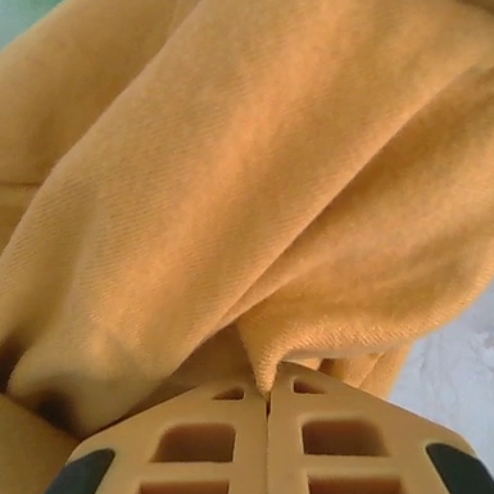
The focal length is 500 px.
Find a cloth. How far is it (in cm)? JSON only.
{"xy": [280, 221], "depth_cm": 7.1}
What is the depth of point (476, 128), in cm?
6.6
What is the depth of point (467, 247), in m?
0.073
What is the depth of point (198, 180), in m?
0.069
